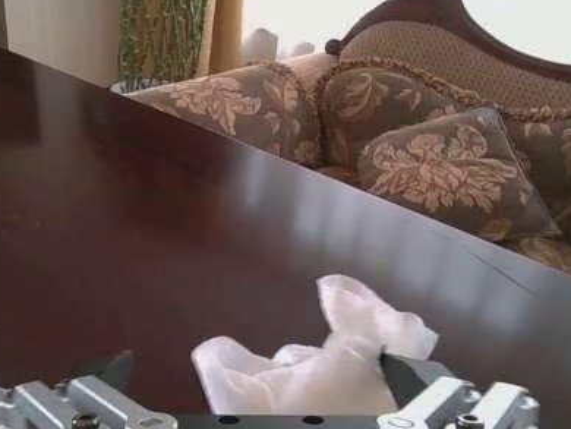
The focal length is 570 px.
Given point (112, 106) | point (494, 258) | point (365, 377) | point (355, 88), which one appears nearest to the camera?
point (365, 377)

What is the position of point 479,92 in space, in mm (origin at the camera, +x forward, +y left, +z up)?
(1433, -461, 291)

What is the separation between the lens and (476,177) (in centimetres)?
116.3

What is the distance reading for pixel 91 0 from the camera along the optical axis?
2.532 metres

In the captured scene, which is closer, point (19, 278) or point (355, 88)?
point (19, 278)

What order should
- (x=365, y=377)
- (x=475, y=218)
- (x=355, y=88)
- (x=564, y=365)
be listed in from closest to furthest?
(x=365, y=377)
(x=564, y=365)
(x=475, y=218)
(x=355, y=88)

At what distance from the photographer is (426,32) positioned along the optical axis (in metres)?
1.544

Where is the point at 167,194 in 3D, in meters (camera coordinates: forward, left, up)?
(0.392, 0.082, 0.014)

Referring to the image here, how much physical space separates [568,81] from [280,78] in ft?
2.181

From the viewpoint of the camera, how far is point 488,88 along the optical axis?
1442 millimetres

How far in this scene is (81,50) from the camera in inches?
102.03

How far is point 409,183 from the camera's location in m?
1.193

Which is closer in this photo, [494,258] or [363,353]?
[363,353]

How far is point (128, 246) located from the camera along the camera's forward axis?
12.88 inches

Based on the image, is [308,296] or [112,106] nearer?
[308,296]

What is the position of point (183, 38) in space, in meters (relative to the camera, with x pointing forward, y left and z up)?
(1.978, 0.354, 0.608)

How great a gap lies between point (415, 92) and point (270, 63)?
38.0 centimetres

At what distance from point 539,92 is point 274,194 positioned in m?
1.164

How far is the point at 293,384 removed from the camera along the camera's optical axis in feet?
0.676

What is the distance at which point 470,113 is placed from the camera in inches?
51.62

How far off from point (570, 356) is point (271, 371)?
16.4cm

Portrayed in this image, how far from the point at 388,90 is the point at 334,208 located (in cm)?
106.4

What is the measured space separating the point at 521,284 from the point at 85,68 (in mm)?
2633
